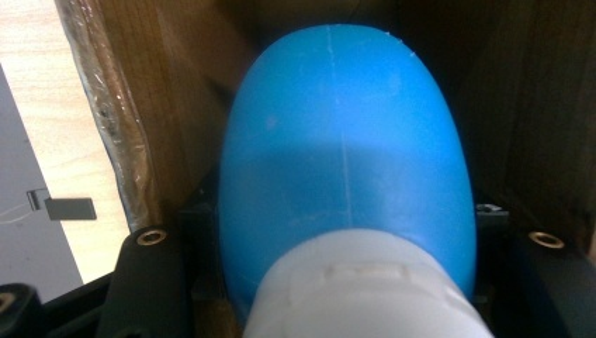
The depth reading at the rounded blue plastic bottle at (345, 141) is 6.7 cm.
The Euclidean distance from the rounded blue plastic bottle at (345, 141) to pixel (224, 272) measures 4.5 cm.
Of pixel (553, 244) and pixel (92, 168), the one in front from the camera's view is pixel (553, 244).
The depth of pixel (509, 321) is 6.8 cm.
